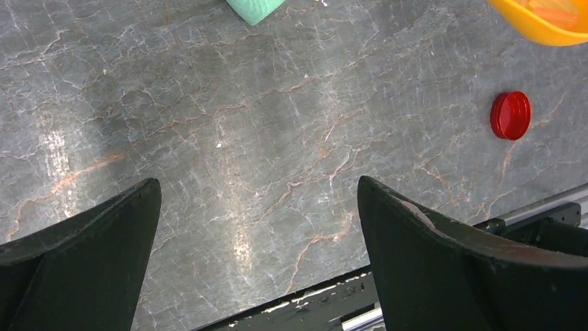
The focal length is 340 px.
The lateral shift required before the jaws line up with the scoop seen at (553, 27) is 17.3 cm right.
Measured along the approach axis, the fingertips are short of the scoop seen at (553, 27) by 9.5 cm.
